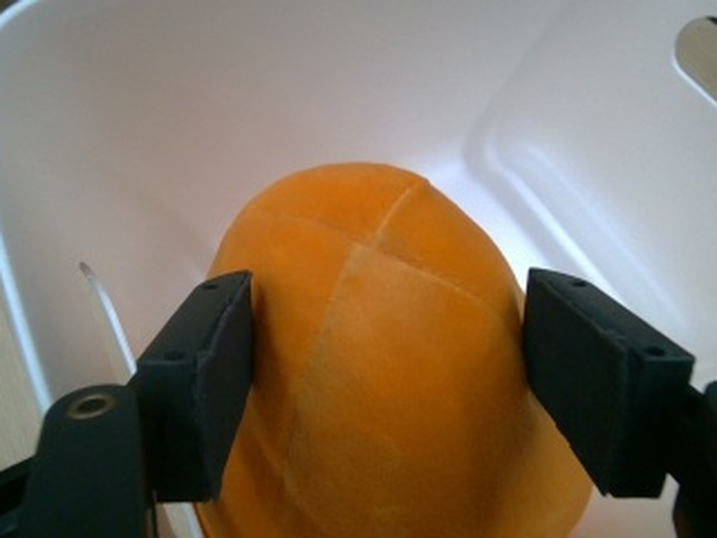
[request] Is the spot at (292, 489) further back in the scene than the spot at (500, 43)?
[reply] no
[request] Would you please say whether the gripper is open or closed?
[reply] The gripper's jaws are open, with space between them.
[request] Which one is closer up, the ball @ (382, 370) or the spot at (556, 25)? Answer in a sentence.
[reply] Between the spot at (556, 25) and the ball @ (382, 370), the nearer to the camera turns out to be the ball @ (382, 370).
[request] The spot at (404, 36) is how far from the ball @ (382, 370)? Tell me briefly.
[reply] Straight-line distance, the ball @ (382, 370) to the spot at (404, 36): 170mm.
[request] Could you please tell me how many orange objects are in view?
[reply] Just one.
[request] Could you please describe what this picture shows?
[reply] A soft-looking, rounded orange object with visible seams sits between two black gripper fingers, with a white plastic container around it.
